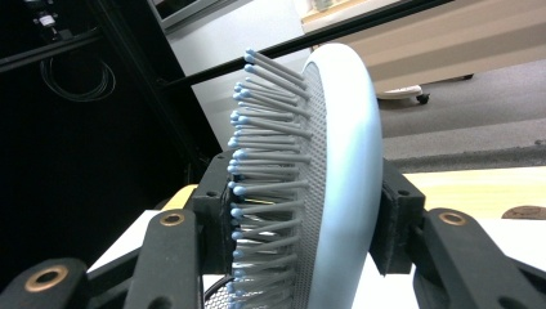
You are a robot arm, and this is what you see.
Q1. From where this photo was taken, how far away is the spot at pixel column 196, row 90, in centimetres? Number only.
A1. 162.6

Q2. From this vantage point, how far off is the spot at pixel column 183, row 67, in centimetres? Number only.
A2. 153.7

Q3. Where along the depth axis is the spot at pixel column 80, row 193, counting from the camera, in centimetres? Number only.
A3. 120.7

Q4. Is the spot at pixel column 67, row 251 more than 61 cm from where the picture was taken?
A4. yes

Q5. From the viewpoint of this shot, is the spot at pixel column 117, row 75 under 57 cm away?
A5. no

